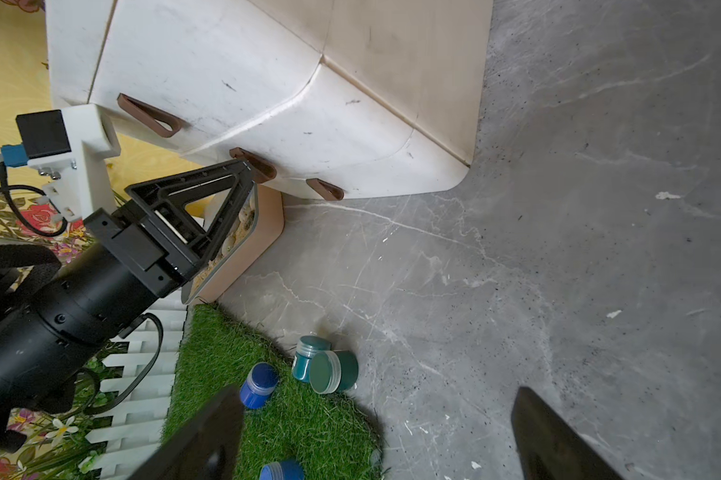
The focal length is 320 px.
hand lined up w/ the white drawer chest to within 0.05 meters? (yes/no)
No.

